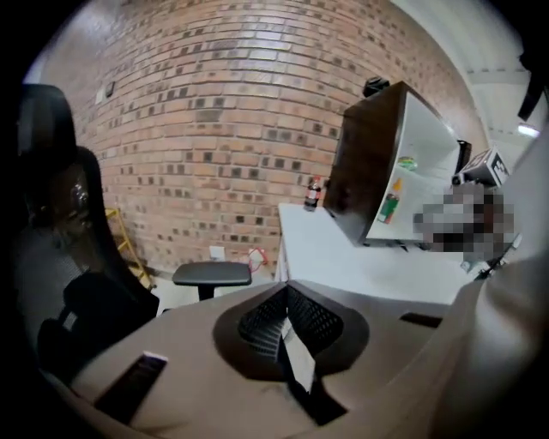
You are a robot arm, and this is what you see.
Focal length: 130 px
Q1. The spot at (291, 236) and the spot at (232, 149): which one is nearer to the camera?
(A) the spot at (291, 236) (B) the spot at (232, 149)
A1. (A) the spot at (291, 236)

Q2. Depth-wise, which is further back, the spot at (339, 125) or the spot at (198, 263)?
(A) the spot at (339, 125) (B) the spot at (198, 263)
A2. (A) the spot at (339, 125)

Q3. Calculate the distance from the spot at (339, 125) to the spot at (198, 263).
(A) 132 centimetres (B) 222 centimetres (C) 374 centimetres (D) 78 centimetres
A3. (D) 78 centimetres

